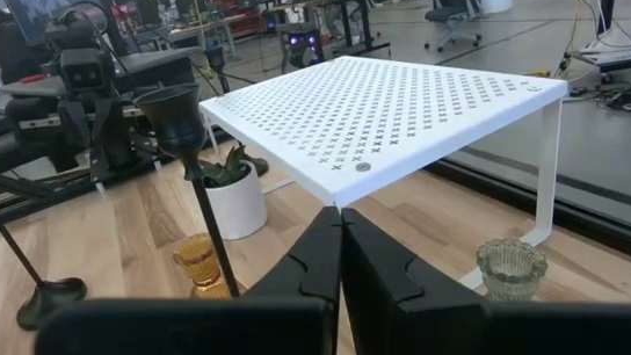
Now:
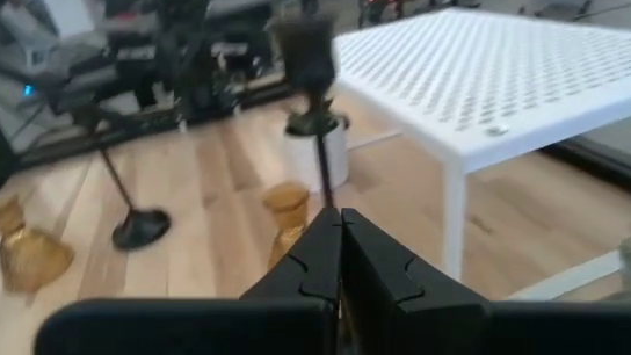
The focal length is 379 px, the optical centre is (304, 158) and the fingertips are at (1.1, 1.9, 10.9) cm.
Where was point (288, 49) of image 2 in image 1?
[157, 118]
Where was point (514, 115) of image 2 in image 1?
[380, 151]
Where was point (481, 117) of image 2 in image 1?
[354, 155]
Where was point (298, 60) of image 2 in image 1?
[164, 128]
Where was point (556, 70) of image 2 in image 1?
[419, 107]
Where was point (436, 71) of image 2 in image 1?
[324, 115]
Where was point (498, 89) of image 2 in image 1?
[371, 128]
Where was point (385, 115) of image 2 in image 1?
[277, 160]
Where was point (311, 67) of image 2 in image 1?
[177, 133]
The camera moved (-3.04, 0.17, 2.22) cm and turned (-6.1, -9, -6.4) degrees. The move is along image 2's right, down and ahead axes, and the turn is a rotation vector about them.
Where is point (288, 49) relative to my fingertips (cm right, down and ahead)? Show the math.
In image 1: (157, 118)
Lens distortion: small
With the camera's turn undone = (157, 118) rotated by (6.1, 9, 6.4) degrees = (227, 67)
Parallax in x = 227 - 288 = -61 px
Pixels from centre = 227 - 304 = -77 px
Depth = (focal length * move right - pixels from centre * move ahead) / parallax = (379 * (-3.04) - (-77) * 2.22) / (-61) = (-1152.16 - (-170.94)) / (-61) = -981.22 / (-61) = 16.1 cm
Right of the camera = (x - centre x) * depth / focal length = (288 - 304) * 16.1 / 379 = -0.7 cm
Down from the camera = (y - centre y) * depth / focal length = (49 - 158) * 16.1 / 379 = -4.6 cm
From the fingertips = (right, down, depth) - fingertips = (-0.7, -4.6, 16.1) - (1.1, 1.9, 10.9) = (-1.8, -6.5, 5.2) cm
Would the fingertips close on that exact spot? no
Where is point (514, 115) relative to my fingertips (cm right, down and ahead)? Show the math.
In image 1: (380, 151)
Lens distortion: small
With the camera's turn undone = (380, 151) rotated by (6.1, 9, 6.4) degrees = (448, 122)
Parallax in x = 448 - 514 = -66 px
Pixels from centre = 448 - 304 = 144 px
Depth = (focal length * move right - pixels from centre * move ahead) / parallax = (379 * (-3.04) - 144 * 2.22) / (-66) = (-1152.16 - 319.68) / (-66) = -1471.84 / (-66) = 22.3 cm
Right of the camera ≈ 12.5 cm
Down from the camera ≈ -2.6 cm
From the fingertips = (right, down, depth) - fingertips = (12.5, -2.6, 22.3) - (1.1, 1.9, 10.9) = (11.4, -4.5, 11.4) cm
Would the fingertips close on that exact spot? no
